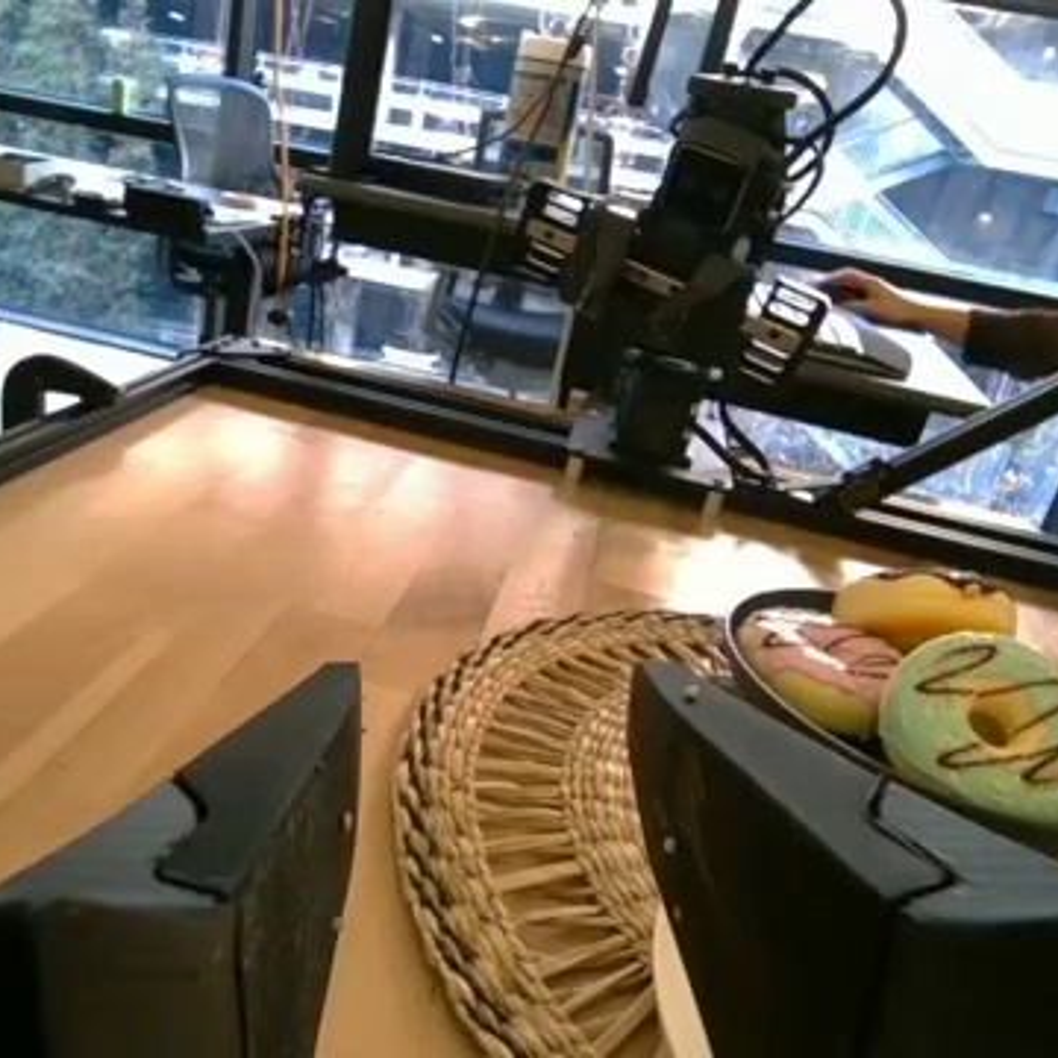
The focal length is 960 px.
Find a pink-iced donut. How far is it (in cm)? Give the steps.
Location: (815, 659)
Endpoints: (736, 633), (881, 696)
Apparent size = sqrt((881 - 736)**2 + (696 - 633)**2) = 158 px
True size ~ 6.7 cm
Distance = focal length * true size / apparent size = 960 * 6.7 / 158 = 40.7 cm
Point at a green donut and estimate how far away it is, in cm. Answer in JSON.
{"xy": [991, 724], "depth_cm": 38.3}
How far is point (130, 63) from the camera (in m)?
3.29
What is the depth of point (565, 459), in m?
0.75
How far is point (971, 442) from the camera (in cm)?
69.5
